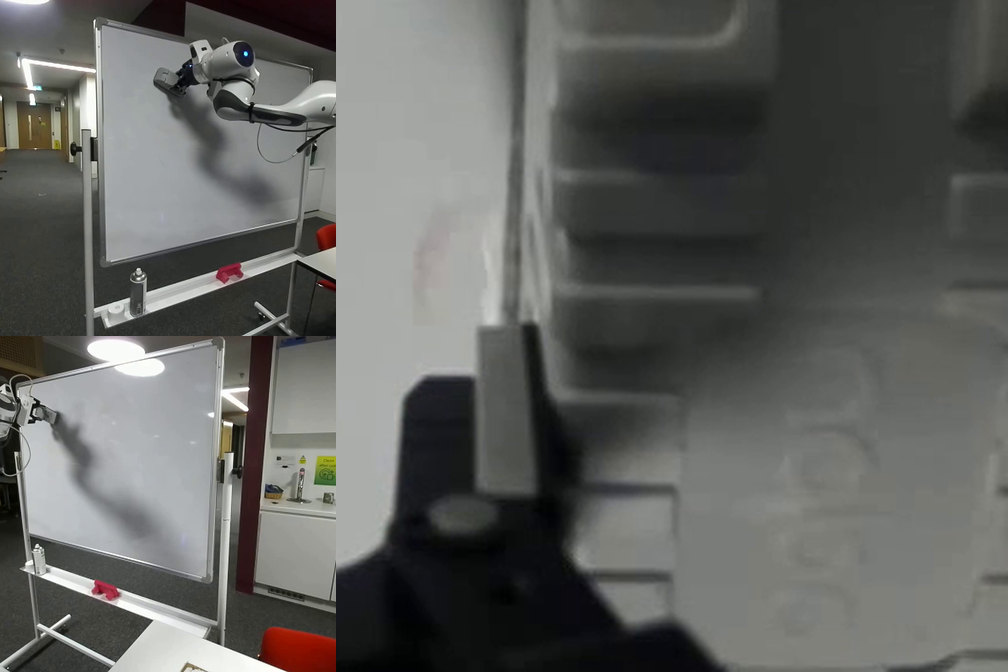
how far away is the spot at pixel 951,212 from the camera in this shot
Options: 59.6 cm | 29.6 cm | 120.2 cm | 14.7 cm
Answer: 14.7 cm
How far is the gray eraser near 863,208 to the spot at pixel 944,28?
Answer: 1.7 cm
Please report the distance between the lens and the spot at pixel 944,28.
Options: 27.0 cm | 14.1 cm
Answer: 14.1 cm
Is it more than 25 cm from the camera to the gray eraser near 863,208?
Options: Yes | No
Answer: No
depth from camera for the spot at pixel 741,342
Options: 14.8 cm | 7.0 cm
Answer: 14.8 cm
